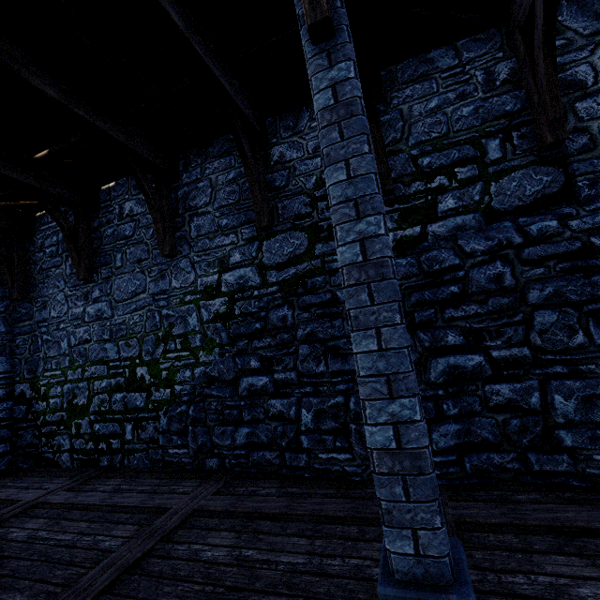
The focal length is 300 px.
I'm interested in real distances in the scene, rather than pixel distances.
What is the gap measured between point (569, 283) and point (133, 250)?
23.5 ft

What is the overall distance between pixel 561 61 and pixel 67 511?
9128mm

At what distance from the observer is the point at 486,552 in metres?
2.45

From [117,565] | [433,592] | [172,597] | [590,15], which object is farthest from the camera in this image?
[590,15]

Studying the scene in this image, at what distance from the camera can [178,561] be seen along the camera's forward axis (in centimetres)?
290

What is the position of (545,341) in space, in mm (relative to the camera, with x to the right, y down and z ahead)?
(2755, 469, 3371)

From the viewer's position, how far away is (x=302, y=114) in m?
5.21

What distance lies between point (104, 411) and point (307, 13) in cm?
718

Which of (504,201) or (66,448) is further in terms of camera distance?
(66,448)

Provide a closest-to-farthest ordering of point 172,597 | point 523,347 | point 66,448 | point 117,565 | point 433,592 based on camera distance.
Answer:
1. point 433,592
2. point 172,597
3. point 117,565
4. point 523,347
5. point 66,448

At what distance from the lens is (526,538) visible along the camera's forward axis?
2533 millimetres

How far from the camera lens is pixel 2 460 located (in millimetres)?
6590

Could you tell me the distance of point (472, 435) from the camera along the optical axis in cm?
350

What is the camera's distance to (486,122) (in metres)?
4.23

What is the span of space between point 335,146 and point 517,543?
11.6 feet

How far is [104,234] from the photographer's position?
21.7 feet

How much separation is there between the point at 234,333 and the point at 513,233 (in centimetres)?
433

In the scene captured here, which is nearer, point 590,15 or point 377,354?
point 377,354

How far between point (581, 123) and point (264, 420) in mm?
5882

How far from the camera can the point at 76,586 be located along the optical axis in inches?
107

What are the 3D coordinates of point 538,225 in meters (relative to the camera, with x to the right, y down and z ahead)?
(2.87, -0.90, 3.61)

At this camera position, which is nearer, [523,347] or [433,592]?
[433,592]

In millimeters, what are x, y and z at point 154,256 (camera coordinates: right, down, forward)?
(-2950, -882, 6070)
